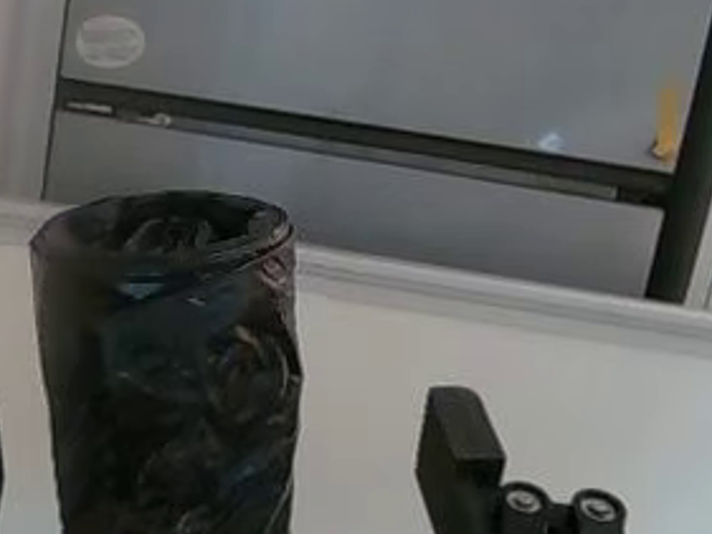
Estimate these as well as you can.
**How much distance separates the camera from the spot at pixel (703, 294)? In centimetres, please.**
91.6 cm.

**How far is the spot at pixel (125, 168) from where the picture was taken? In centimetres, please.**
89.9 cm.

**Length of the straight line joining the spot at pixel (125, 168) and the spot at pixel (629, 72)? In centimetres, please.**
44.7 cm

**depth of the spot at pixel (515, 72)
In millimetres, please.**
908 mm, roughly.

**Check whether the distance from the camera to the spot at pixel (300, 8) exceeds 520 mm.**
yep

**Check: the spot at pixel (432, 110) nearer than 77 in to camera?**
yep

